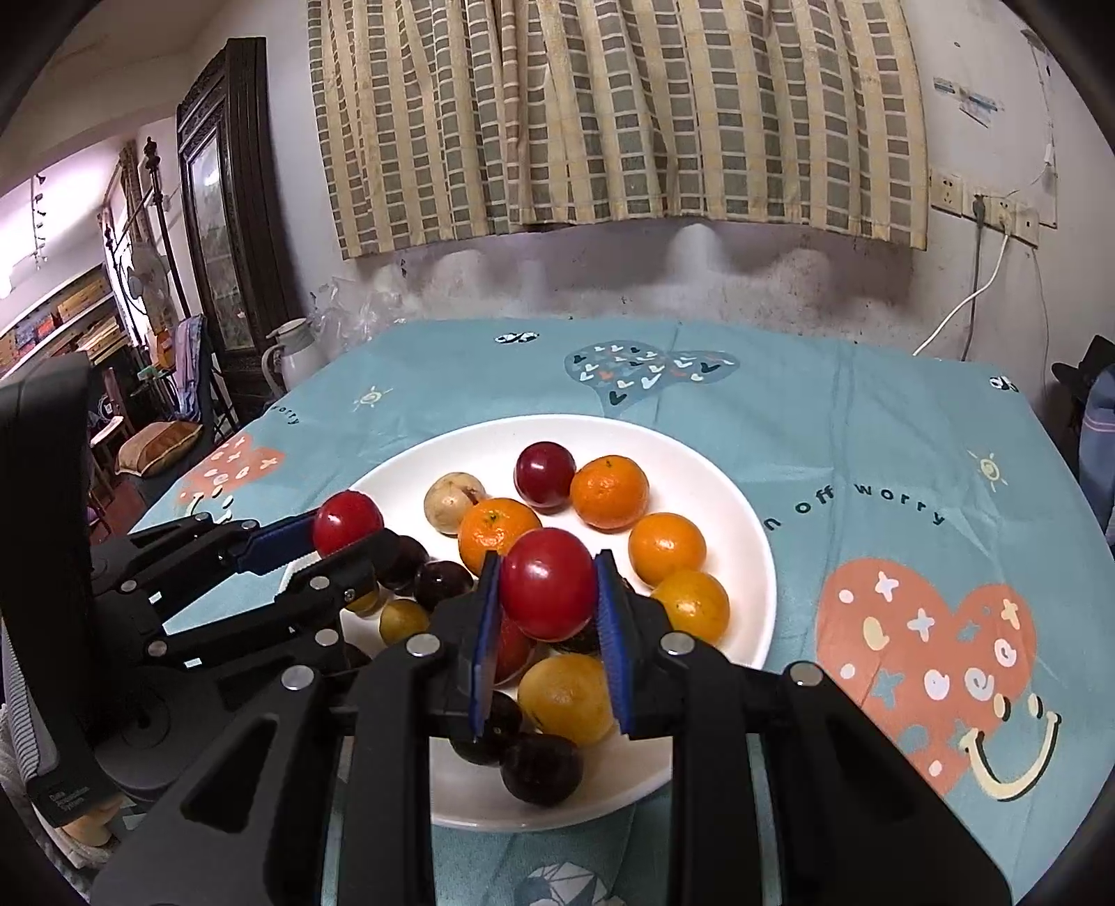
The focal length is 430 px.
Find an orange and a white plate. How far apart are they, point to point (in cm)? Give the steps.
Orange: at (610, 492), depth ≈ 22.7 cm
White plate: at (470, 797), depth ≈ 11.9 cm
Gap in the image plane ≈ 12.3 cm
Depth gap = 22.7 - 11.9 = 10.8 cm
Straight-line distance = sqrt(gap in the image plane^2 + depth gap^2) = sqrt(12.3^2 + 10.8^2) = 16.4 cm
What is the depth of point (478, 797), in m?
0.119
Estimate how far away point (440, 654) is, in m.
0.073
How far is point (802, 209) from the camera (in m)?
0.595
